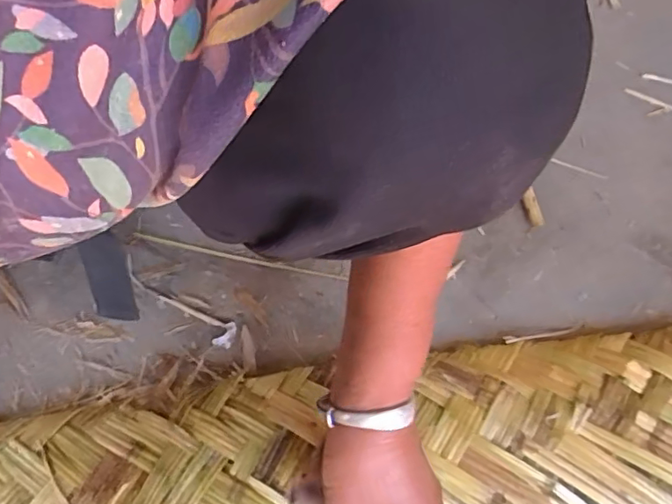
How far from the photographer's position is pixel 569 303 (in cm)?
51.8

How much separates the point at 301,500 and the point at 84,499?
0.144 metres

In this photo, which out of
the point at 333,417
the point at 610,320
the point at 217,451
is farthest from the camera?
the point at 610,320

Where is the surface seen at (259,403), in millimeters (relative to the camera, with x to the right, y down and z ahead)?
(-59, 109, 431)

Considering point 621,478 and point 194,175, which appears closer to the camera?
point 194,175

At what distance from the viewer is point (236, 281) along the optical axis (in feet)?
1.627

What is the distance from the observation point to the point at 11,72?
149mm

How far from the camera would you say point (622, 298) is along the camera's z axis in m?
0.527

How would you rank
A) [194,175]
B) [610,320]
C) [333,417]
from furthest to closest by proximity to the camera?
[610,320]
[333,417]
[194,175]

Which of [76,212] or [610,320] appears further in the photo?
[610,320]

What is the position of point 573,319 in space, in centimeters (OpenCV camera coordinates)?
(20.2, 5.4, 50.8)

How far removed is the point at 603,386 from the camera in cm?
45.6

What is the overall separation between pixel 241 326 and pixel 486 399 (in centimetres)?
19.9

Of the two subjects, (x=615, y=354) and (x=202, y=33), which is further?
(x=615, y=354)

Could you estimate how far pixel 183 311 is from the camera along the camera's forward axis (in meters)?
0.477

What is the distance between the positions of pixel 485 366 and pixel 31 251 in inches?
14.20

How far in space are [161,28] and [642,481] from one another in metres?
0.440

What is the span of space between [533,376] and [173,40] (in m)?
0.396

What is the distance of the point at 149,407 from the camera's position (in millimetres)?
426

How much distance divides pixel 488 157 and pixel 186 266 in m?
0.391

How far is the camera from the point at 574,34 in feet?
0.524

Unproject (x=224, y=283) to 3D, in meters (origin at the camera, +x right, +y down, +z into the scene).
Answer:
(-0.101, 0.025, 0.494)

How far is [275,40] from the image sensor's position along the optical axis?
0.133 m
